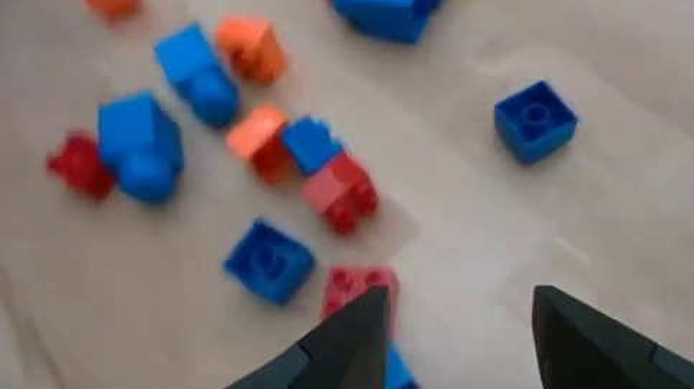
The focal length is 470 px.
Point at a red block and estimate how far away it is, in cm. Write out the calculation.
Pixel: (76, 164)
Endpoints: (69, 186), (96, 152)
Apparent size = √((96 − 69)² + (186 − 152)²) = 43 px
Physical size ≈ 2.4 cm
Distance = focal length × physical size ÷ apparent size = 470 × 2.4 ÷ 43 = 26.2 cm
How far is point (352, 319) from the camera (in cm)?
8.5
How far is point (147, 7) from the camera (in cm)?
34.5
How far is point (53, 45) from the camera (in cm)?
33.9
